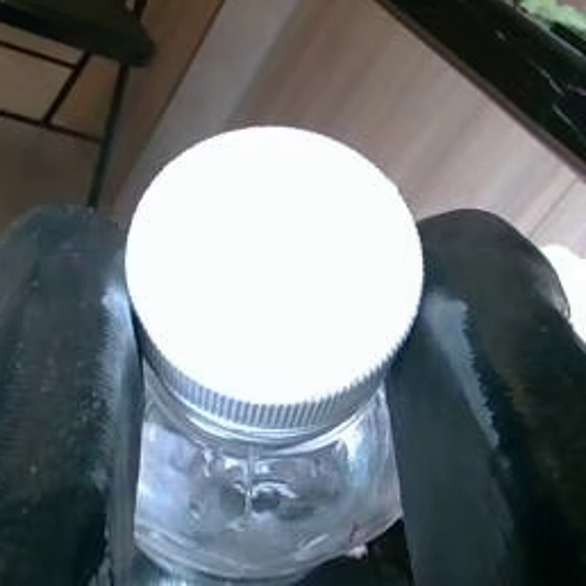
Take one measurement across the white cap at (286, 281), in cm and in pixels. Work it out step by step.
Actual span ≈ 2.6 cm
Edges: (128, 281), (421, 281)
Span in pixels = 421 - 128 = 293 px
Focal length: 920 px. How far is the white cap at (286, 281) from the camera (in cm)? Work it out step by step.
Depth = focal length × actual span / span in pixels = 920 × 2.6 / 293 = 8.2 cm
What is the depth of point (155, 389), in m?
0.088
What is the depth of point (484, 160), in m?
1.107
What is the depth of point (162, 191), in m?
0.086
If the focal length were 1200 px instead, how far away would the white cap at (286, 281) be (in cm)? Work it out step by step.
Depth = focal length × actual span / span in pixels = 1200 × 2.6 / 293 = 10.6 cm
